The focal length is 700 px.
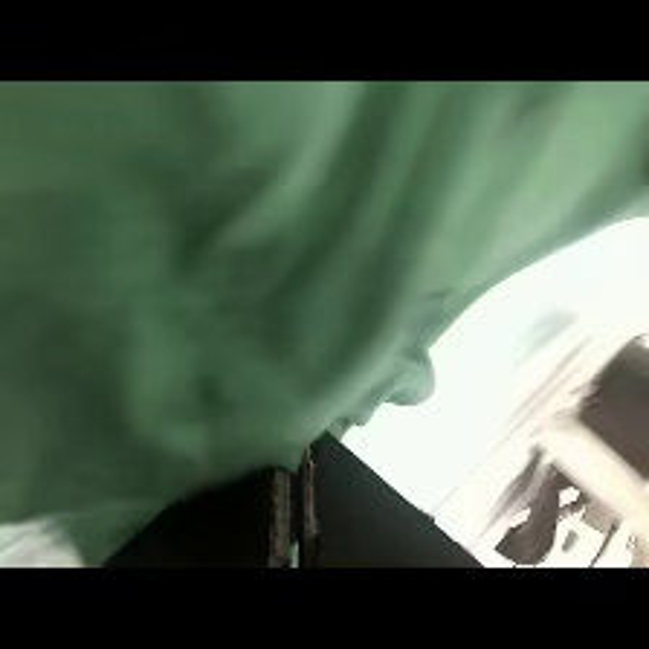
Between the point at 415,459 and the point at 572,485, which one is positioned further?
the point at 572,485

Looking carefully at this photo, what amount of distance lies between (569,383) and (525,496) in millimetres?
121

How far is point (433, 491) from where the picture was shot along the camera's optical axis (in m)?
0.414

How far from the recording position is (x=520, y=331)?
40.0 cm

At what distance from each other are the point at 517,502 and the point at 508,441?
0.132 metres

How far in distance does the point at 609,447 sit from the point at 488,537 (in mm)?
127

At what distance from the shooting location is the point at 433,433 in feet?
1.213

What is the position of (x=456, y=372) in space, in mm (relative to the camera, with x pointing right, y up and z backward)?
(78, -19, -354)

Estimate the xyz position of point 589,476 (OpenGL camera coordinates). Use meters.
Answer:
(0.246, -0.121, -0.595)

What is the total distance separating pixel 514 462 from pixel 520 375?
0.115 metres

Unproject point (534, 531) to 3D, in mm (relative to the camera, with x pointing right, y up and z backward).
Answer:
(205, -173, -614)

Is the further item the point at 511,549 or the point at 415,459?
the point at 511,549

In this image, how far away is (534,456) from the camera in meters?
0.570

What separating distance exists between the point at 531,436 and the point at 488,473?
6.4cm

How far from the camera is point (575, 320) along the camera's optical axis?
18.72 inches

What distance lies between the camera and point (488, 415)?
1.402ft

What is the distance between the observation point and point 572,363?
20.57 inches

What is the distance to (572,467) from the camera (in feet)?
1.959

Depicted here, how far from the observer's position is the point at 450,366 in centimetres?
34.4

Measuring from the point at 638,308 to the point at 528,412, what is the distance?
193 millimetres
